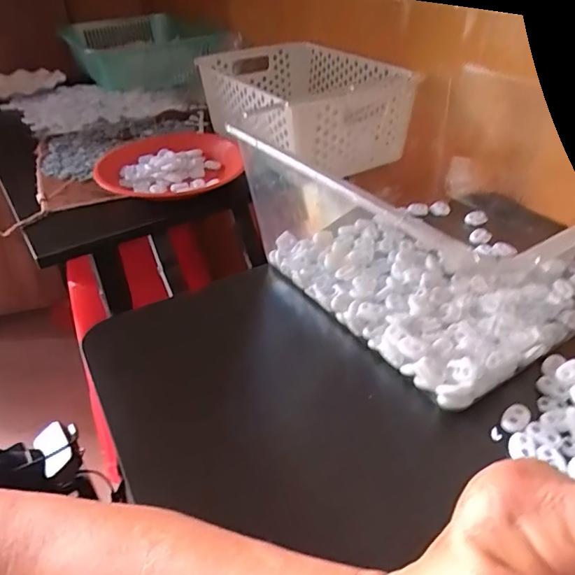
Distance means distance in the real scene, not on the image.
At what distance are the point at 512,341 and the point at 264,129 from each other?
0.285 m

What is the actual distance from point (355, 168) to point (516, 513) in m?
0.582

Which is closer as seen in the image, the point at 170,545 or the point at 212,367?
the point at 170,545

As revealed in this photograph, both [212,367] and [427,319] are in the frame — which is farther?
[212,367]

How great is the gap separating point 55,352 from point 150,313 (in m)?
1.324

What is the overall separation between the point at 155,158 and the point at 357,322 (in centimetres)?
41.4

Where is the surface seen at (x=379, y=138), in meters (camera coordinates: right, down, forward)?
(0.122, -0.199, 0.668)

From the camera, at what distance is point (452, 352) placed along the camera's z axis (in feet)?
1.201

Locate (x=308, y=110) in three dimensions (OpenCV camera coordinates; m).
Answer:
(0.024, -0.202, 0.573)

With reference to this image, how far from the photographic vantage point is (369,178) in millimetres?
694

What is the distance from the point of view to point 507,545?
0.145m

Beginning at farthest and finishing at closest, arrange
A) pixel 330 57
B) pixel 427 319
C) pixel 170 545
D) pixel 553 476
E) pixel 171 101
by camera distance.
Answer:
pixel 171 101 → pixel 330 57 → pixel 427 319 → pixel 170 545 → pixel 553 476

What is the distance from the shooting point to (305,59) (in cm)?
85.5

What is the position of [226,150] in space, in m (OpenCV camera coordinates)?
(-0.085, -0.191, 0.698)

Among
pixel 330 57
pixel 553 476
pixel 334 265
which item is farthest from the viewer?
pixel 330 57

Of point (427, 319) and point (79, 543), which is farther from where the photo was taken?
point (427, 319)

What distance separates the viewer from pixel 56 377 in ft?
5.413

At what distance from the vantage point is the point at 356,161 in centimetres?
67.7

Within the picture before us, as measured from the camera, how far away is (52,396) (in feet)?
5.460

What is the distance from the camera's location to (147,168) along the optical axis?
0.669 meters

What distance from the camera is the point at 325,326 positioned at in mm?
438

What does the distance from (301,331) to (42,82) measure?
1015 mm

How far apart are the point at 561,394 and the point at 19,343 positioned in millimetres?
1624
